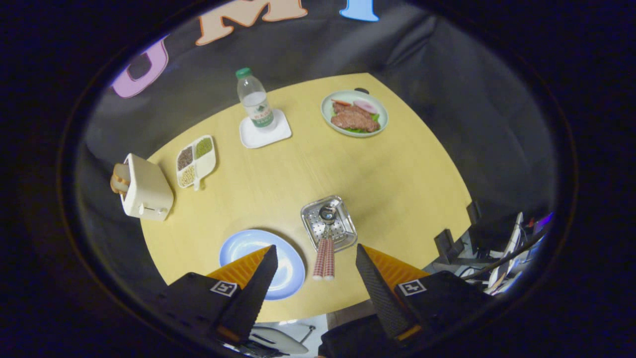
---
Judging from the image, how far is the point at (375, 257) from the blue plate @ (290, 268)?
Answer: It comes to 26.2 cm.
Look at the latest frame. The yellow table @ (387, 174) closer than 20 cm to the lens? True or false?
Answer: False
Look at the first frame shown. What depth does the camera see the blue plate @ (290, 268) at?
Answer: About 30.5 cm from the camera.
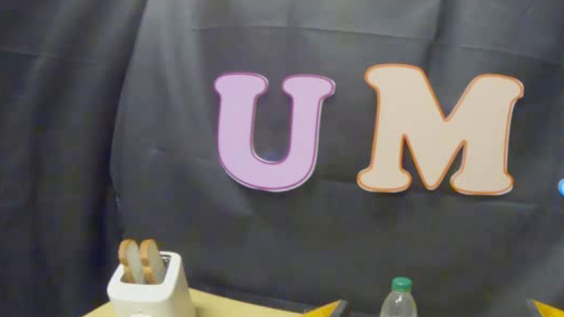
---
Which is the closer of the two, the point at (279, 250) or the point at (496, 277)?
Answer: Pretty sure it's the point at (496, 277).
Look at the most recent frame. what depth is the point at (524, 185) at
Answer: It's roughly 63.0 cm from the lens.
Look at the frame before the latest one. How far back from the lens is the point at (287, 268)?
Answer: Maybe 30.6 cm.
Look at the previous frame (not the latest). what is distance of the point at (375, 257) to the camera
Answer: About 11.2 cm.
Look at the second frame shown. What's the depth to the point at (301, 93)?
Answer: 79.8 cm.
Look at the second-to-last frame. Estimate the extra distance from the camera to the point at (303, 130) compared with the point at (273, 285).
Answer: 13.6 cm.
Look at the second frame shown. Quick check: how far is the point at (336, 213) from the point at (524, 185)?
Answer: Roughly 43.6 cm.
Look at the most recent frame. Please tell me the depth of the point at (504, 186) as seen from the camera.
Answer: The camera is 64.6 cm from the point at (504, 186).
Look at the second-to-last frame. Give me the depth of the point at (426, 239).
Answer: It's 33.4 cm away.
